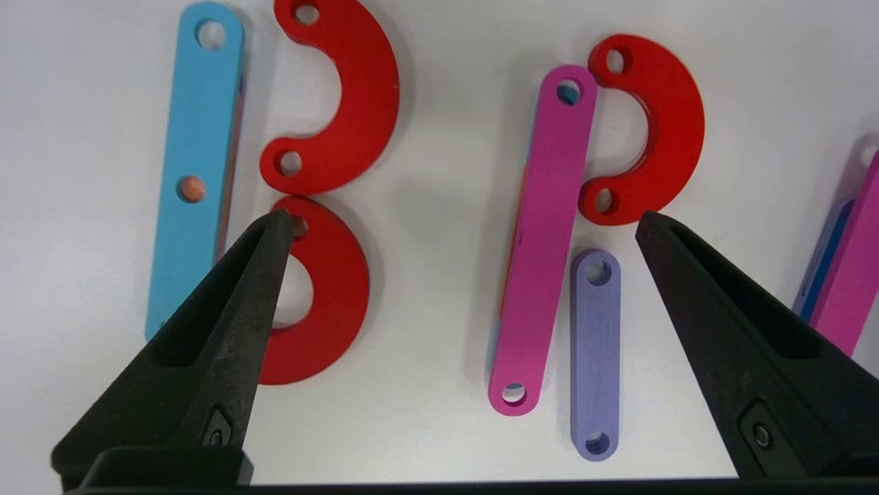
The length of the short purple bar at (595, 350) is what, in centimeters? Answer: 8.8
Say which is more distant from the camera: the light-blue bar at (196, 172) or the short purple bar at (595, 350). Answer: short purple bar
Planning a pinch grasp on the short purple bar at (595, 350): how wide is it, in centimeters? Answer: 2.0
distance from camera to the pink bar at (546, 234), in centimeters? Answer: 16.0
